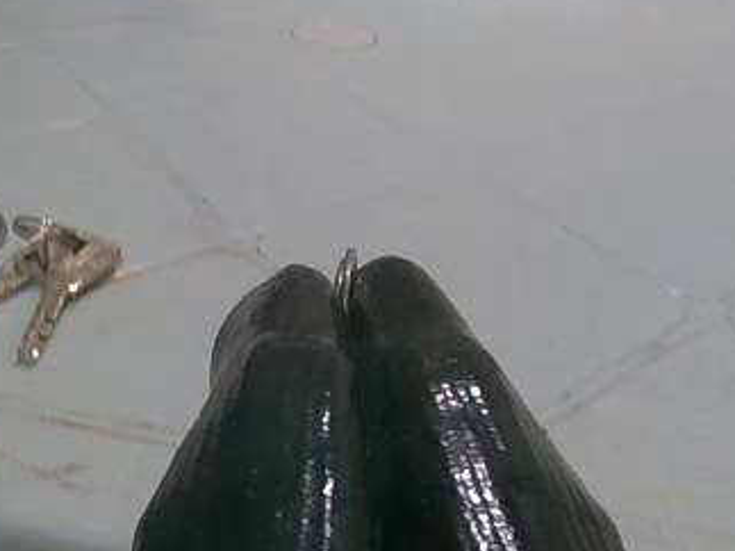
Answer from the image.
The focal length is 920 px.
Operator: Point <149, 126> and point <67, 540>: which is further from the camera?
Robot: point <149, 126>
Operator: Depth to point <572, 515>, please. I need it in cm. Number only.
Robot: 6.6
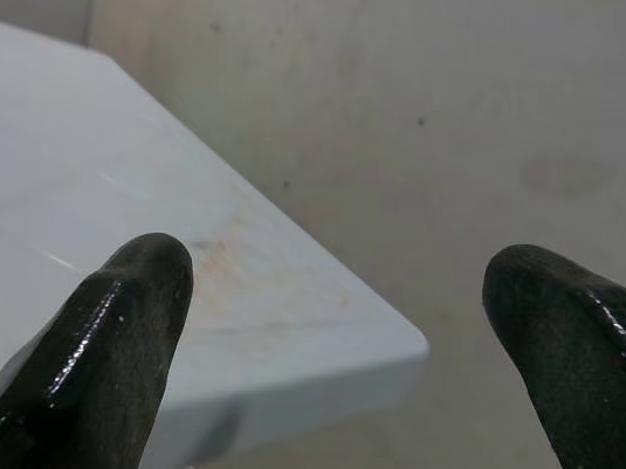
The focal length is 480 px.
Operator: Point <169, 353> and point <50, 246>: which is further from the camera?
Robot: point <50, 246>
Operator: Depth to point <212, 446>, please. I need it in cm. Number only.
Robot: 20.6
